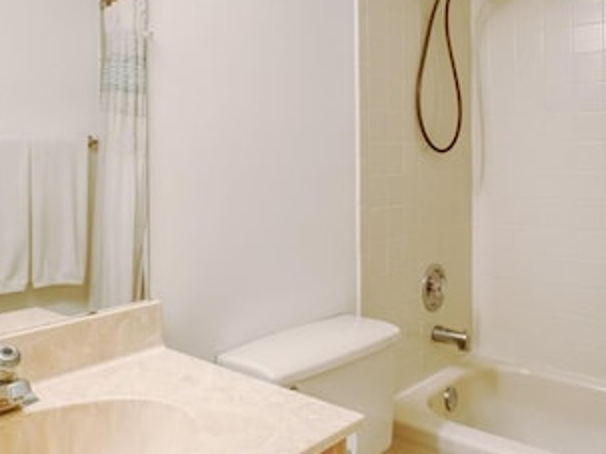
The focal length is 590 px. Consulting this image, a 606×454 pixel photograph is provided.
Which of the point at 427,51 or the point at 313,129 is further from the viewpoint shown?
the point at 427,51

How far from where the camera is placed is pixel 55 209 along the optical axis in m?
1.20

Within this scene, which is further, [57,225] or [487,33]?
[487,33]

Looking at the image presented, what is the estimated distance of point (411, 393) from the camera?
2070mm

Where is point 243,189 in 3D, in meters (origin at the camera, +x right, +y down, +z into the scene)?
(-0.15, -0.10, 1.51)

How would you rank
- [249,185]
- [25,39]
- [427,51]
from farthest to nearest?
[427,51], [249,185], [25,39]

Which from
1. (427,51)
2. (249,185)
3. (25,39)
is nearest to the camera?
(25,39)

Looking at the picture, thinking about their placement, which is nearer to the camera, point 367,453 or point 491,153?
point 367,453

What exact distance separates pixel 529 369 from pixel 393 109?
3.84ft

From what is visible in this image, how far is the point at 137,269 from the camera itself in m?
1.30

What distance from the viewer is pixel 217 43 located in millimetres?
1409

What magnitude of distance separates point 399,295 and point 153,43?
122 cm

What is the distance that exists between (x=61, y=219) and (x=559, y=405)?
6.30 feet

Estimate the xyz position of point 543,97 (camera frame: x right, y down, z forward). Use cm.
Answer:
(97, -53, 230)

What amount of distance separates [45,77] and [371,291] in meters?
1.20

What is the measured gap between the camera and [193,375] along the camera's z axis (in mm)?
1163

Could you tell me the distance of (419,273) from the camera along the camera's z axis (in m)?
2.17

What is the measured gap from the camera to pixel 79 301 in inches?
48.1

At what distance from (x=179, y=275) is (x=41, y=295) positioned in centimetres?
31

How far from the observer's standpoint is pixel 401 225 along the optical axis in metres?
2.07

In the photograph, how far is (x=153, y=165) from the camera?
1.31 meters

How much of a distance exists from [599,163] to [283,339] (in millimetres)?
1446

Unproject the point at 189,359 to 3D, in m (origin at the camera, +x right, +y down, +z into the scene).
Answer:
(-0.23, 0.27, 1.25)
